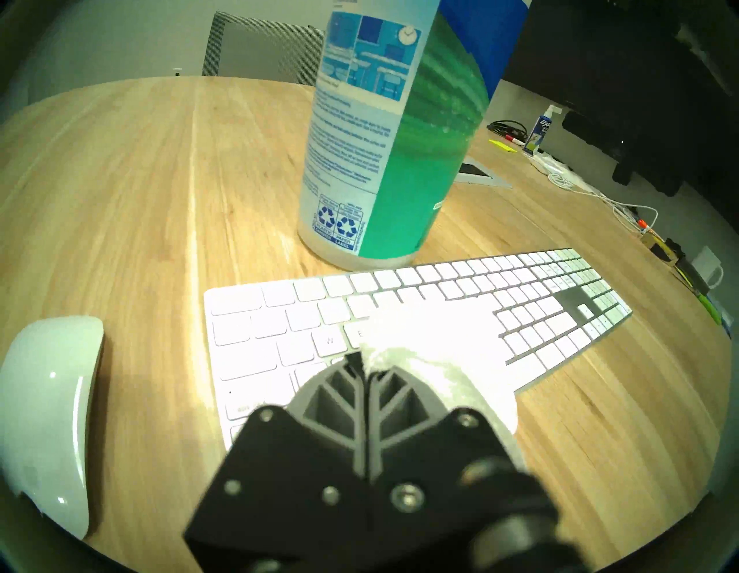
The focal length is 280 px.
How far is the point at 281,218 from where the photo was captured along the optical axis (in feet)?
0.77

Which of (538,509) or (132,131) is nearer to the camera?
(538,509)

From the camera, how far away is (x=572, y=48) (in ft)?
2.57

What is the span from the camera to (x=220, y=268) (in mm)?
178

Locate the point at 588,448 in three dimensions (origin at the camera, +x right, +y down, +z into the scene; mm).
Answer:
(139, 104, 148)

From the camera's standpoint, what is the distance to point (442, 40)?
0.11 metres

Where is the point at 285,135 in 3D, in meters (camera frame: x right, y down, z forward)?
(-0.116, -0.212, 0.383)

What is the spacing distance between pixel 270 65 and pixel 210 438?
109.1 centimetres

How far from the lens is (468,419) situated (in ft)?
0.24

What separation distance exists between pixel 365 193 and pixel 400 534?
0.16 metres

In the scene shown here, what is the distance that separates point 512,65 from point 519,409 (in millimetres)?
1421

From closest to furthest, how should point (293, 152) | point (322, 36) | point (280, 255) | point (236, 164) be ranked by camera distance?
1. point (280, 255)
2. point (236, 164)
3. point (293, 152)
4. point (322, 36)

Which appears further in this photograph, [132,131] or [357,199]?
[132,131]

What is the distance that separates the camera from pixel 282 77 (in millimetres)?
857

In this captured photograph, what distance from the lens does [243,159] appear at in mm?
298

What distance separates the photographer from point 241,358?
0.427ft

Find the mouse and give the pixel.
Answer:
[48,416]

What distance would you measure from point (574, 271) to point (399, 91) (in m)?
0.30
